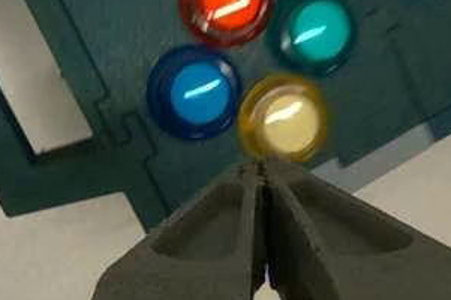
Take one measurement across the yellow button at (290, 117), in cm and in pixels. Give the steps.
True size ~ 3.1 cm
Opposite edges: (238, 117), (325, 117)
Size in pixels = 325 - 238 = 87 px
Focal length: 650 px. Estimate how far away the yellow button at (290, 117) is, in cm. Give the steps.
Distance from the camera = focal length * true size / size in pixels = 650 * 3.1 / 87 = 23.2 cm
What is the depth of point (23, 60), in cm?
29.3
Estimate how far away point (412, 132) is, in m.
0.243
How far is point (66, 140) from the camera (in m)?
0.299
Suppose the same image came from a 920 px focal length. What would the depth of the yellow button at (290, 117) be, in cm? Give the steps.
Distance from the camera = focal length * true size / size in pixels = 920 * 3.1 / 87 = 32.8 cm
